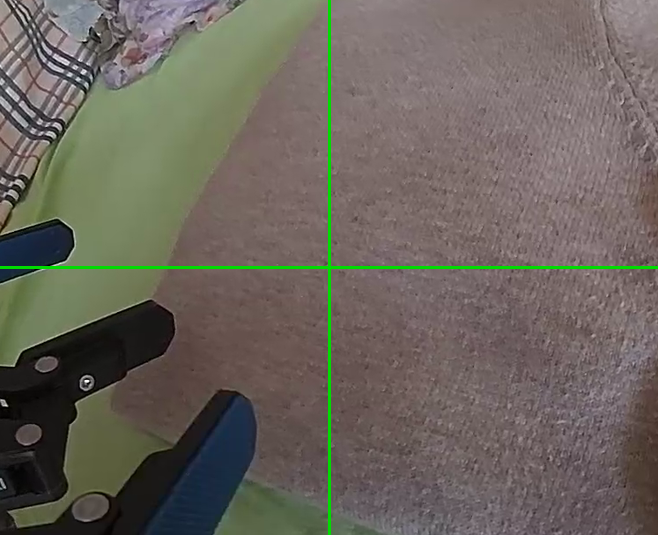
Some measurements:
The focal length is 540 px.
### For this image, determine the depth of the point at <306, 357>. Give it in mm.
roughly 171 mm

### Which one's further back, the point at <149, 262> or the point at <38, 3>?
the point at <38, 3>

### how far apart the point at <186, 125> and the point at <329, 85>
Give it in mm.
roughly 191 mm

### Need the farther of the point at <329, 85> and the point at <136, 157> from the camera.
the point at <136, 157>

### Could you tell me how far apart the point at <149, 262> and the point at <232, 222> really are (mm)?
roughly 123 mm

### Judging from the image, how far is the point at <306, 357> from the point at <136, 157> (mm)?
roughly 295 mm

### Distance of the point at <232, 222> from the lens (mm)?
roughly 214 mm

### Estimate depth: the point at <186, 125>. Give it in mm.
roughly 391 mm

